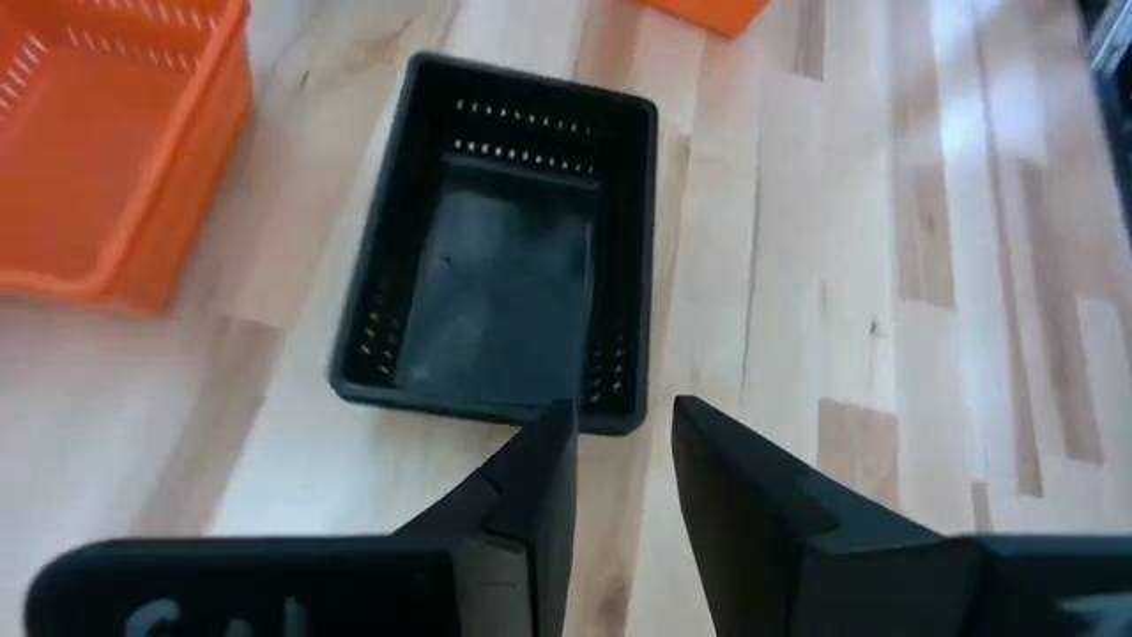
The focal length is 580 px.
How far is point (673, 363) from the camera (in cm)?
29.2
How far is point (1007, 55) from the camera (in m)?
0.445
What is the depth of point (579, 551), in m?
0.250
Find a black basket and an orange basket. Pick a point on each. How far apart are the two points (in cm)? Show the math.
Black basket: pixel (492, 328), depth ~ 27.3 cm
Orange basket: pixel (124, 69), depth ~ 28.2 cm
Difference in the image plane ~ 22.5 cm
Depth difference = 28.2 - 27.3 = 0.9 cm
Straight-line distance = sqrt(difference in the image plane**2 + depth difference**2) = sqrt(22.5**2 + 0.9**2) = 22.5 cm
